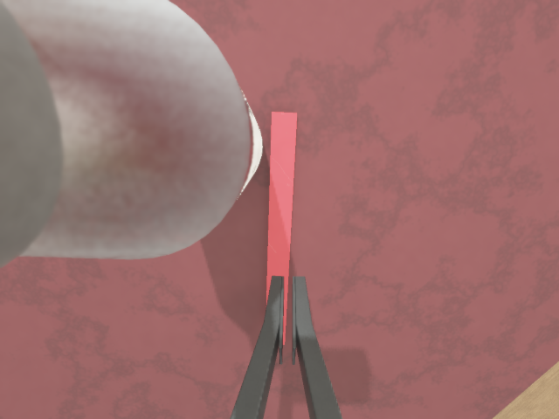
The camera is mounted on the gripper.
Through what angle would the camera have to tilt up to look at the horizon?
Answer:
approx. 76°
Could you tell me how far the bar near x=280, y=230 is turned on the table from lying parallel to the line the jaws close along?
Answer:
approx. 88°
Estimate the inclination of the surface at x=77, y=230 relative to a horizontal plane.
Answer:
approx. 63°
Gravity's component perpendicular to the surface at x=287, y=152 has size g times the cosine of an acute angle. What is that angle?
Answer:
approx. 0°
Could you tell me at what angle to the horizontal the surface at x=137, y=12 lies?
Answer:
approx. 63°
